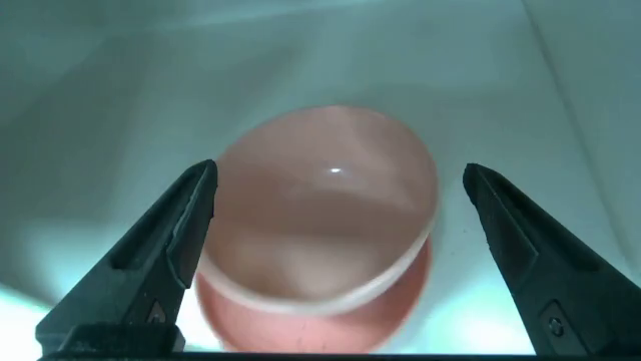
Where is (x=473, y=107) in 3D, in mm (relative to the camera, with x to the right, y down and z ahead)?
(157, -71, 331)

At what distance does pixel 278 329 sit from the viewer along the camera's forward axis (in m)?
0.213

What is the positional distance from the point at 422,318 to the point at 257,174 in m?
0.155

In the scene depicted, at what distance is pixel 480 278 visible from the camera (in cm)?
22.0

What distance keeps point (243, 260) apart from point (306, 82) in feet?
0.884

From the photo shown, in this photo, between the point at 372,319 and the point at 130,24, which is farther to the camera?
the point at 130,24

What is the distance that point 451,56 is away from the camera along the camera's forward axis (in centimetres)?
39.6

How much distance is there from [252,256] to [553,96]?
31.8cm

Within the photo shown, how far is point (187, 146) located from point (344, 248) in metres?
0.240

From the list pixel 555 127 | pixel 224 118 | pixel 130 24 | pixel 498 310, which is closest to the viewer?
pixel 498 310

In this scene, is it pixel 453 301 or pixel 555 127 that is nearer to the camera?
pixel 453 301

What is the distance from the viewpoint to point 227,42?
54.2 cm

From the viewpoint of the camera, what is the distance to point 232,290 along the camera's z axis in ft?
0.605

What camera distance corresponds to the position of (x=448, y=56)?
0.397 meters

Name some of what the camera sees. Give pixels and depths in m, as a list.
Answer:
- plate (402, 311): 0.204 m
- bowl (321, 210): 0.271 m

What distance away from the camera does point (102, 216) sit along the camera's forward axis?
13.27 inches

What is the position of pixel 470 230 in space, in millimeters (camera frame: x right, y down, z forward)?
(114, 39, 245)

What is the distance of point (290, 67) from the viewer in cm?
45.9
